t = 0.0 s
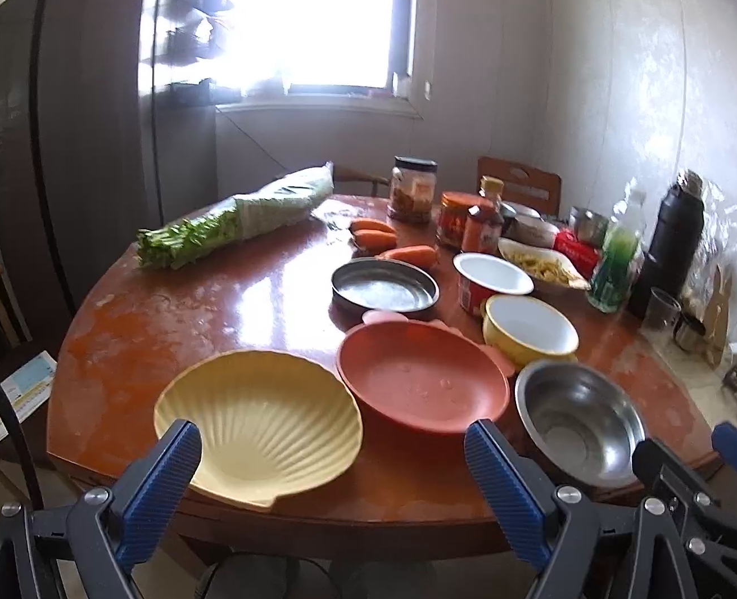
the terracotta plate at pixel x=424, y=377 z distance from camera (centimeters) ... 31.6
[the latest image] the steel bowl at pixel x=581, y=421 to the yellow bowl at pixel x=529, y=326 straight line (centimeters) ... 13.7
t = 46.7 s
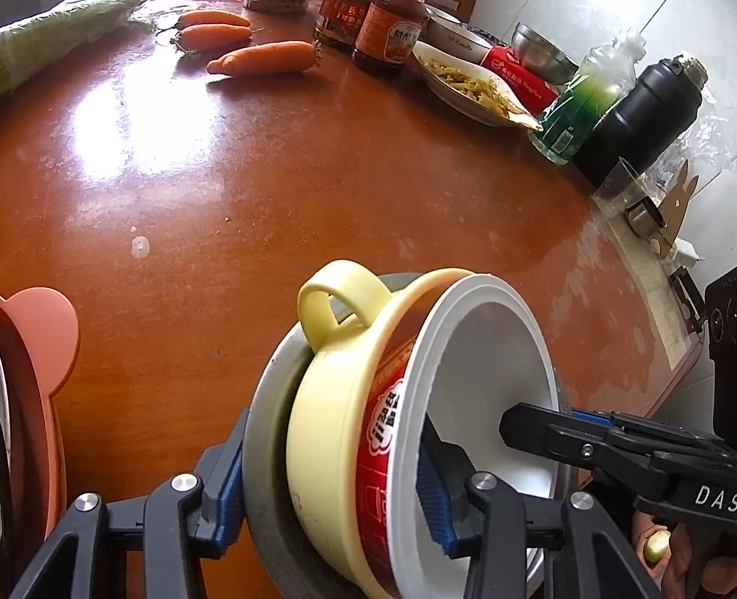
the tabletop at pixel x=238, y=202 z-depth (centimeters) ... 18.0
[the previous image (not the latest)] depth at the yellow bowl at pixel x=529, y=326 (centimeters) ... 38.8
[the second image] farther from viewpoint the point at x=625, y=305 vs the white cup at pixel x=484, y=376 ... point at x=625, y=305
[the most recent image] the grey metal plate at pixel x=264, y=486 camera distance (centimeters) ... 7.8
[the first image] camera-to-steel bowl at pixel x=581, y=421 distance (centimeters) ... 28.2
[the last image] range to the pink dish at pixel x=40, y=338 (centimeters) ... 7.8
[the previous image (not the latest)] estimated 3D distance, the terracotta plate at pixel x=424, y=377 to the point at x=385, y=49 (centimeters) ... 158.9
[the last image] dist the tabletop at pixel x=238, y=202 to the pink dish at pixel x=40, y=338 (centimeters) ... 12.8
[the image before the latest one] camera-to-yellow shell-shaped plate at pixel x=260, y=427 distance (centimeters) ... 24.2
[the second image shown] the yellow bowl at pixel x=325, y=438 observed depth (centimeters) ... 7.3
